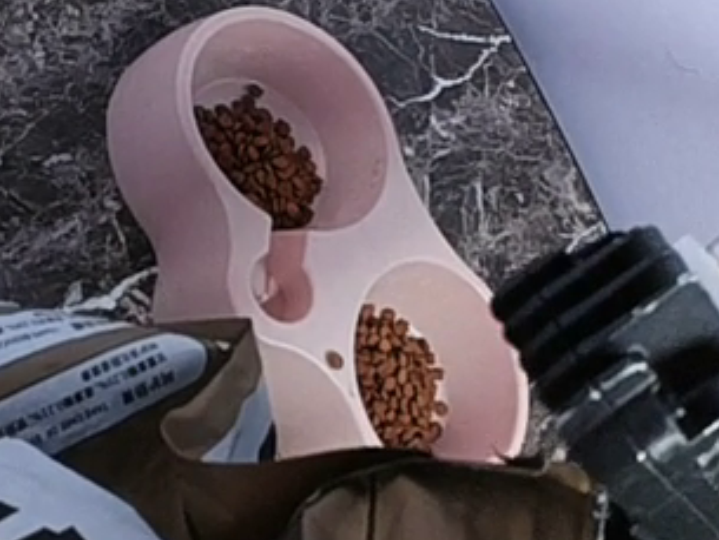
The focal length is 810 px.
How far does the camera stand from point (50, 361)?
7.20 inches

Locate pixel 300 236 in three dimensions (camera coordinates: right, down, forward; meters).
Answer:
(-0.028, -0.016, 0.390)

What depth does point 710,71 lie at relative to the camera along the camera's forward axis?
2.086 ft

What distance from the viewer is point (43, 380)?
179 millimetres

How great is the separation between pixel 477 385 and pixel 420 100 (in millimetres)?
209

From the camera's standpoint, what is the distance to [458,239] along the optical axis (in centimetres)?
53.7

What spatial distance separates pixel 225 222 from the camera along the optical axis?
361 mm

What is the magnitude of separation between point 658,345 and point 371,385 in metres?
0.342

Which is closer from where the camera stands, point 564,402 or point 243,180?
point 564,402

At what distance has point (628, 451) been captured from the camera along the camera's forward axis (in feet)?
0.278

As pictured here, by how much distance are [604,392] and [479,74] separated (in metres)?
0.559

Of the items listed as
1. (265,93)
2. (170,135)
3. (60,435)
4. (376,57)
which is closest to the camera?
(60,435)

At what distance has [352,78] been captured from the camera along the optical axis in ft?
1.476

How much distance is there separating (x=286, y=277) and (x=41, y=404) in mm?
212

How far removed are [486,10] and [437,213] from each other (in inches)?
9.08

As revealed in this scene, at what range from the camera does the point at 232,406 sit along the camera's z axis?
0.648 ft

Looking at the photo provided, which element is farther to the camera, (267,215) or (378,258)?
(378,258)

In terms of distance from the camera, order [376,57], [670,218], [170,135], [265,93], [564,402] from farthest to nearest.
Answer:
[670,218], [376,57], [265,93], [170,135], [564,402]

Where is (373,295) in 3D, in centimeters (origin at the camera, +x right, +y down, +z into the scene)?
(0.8, 1.4, 44.6)

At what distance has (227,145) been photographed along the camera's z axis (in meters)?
0.418

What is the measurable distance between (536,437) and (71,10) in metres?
0.369

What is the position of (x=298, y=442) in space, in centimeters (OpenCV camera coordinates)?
(-3.0, 8.4, 39.1)

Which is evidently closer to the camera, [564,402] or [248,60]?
[564,402]
